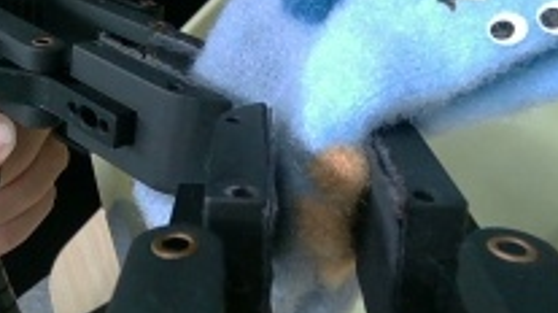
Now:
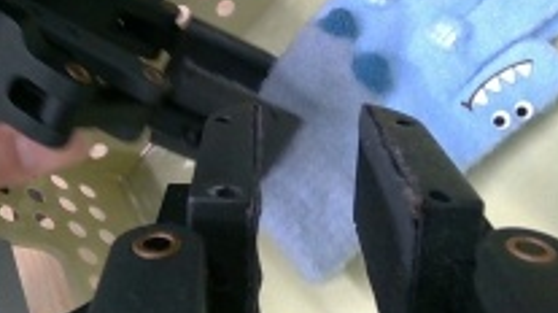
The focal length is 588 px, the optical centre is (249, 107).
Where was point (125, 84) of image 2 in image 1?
moved
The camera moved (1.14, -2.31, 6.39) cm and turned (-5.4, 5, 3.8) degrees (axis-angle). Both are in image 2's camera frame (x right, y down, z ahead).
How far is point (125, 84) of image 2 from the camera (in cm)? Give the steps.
Match in image 1: it moved, so can't triangulate
Depth: about 14.4 cm
